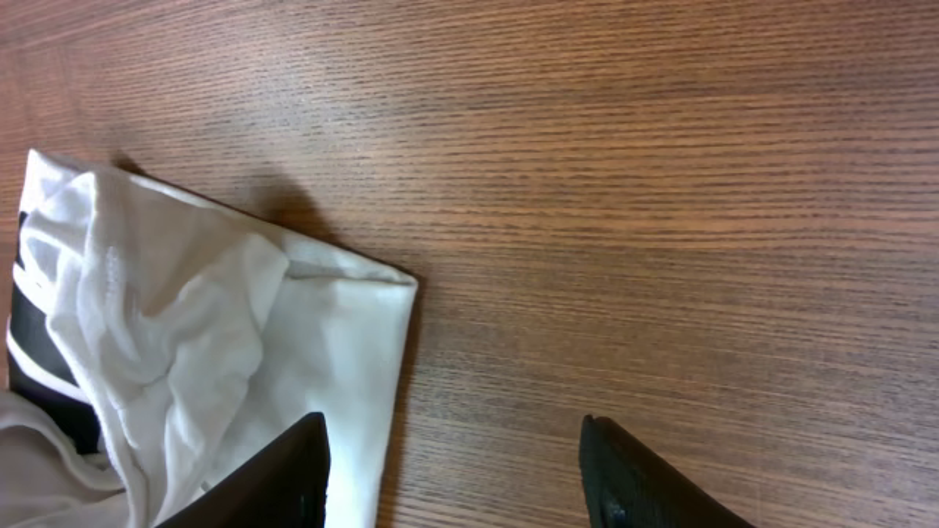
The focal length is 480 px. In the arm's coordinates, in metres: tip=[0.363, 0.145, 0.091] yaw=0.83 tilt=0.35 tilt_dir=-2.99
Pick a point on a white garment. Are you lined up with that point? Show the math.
White garment: at (226, 324)
Going straight down, the gripper lands at: (536, 299)
Error right in the image ≈ -0.123 m
Error up in the image ≈ -0.012 m
Image right, in the arm's axes = (cos(yaw), sin(yaw)) = (cos(0.83), sin(0.83)) = (0.675, 0.738)
Image up, in the arm's axes = (-sin(yaw), cos(yaw)) = (-0.738, 0.675)
Move = error right * image right + error up * image up = -0.123 * (0.675, 0.738) + (-0.012) * (-0.738, 0.675) = (-0.074, -0.099) m
Target = tip + move = (0.363, 0.145) + (-0.074, -0.099) = (0.289, 0.046) m
Distance to move = sqrt((-0.074)^2 + (-0.099)^2) = 0.124 m
Lined up (within 0.02 m)? 0.124 >= 0.02, so no
